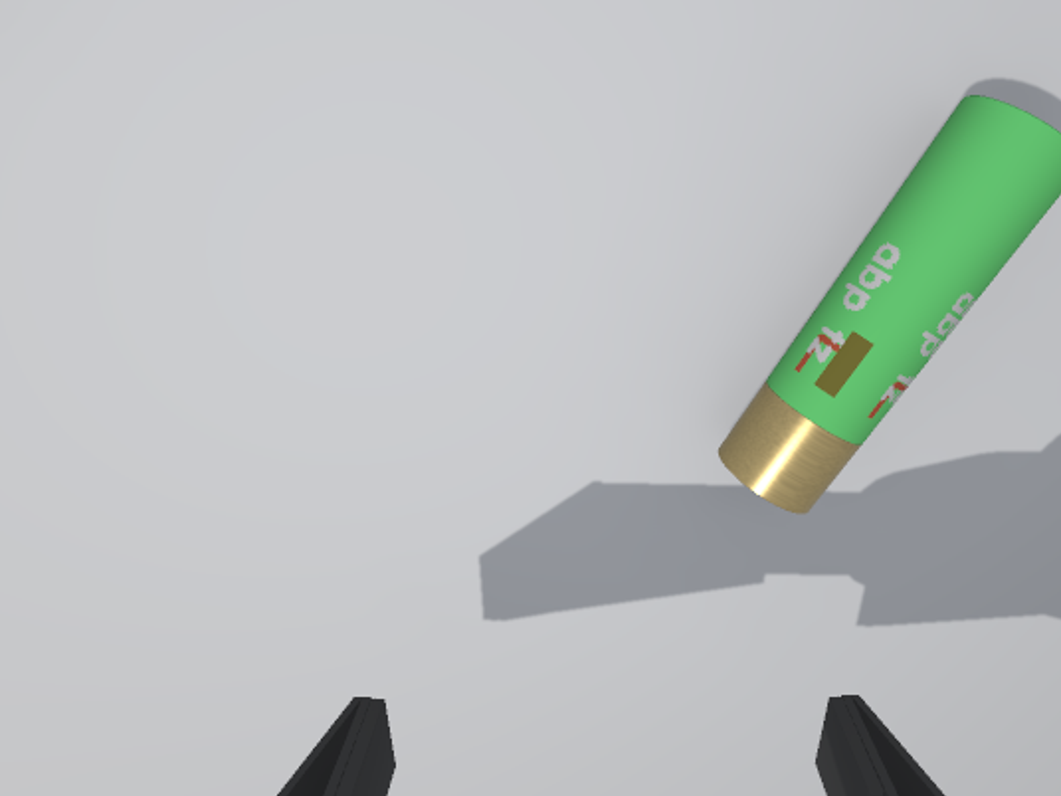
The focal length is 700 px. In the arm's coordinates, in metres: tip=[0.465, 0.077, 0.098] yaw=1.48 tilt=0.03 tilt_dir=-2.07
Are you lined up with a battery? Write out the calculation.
Battery: pixel (899, 298)
Where the gripper would land: (607, 607)
Offset right in the image ~ 0.044 m
Offset up in the image ~ 0.076 m
Image right, in the arm's axes = (cos(yaw), sin(yaw)) = (cos(1.48), sin(1.48)) = (0.091, 0.996)
Image up, in the arm's axes = (-sin(yaw), cos(yaw)) = (-0.996, 0.091)
Move = offset right * image right + offset up * image up = 0.044 * (0.091, 0.996) + 0.076 * (-0.996, 0.091) = (-0.072, 0.051) m
New position = tip + move = (0.465, 0.077) + (-0.072, 0.051) = (0.393, 0.128) m
Length of the move = sqrt((-0.072)**2 + 0.051**2) = 0.088 m
Lined up (within 0.02 m)? 0.088 >= 0.02, so no
